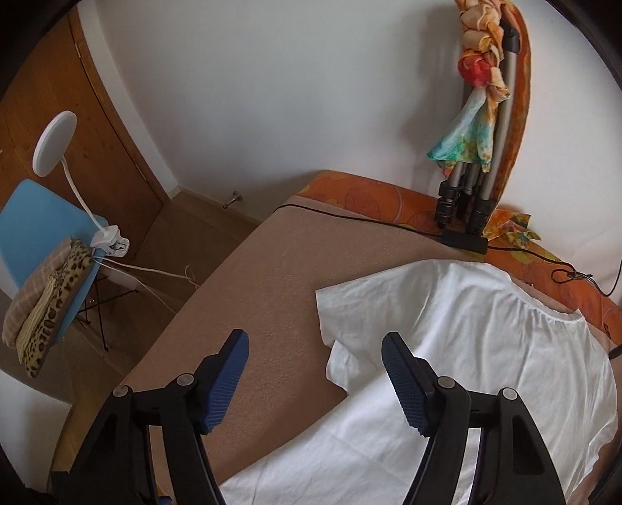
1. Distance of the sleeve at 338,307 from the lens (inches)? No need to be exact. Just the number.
11
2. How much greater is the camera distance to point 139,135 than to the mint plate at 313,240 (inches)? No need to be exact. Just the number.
Not in view.
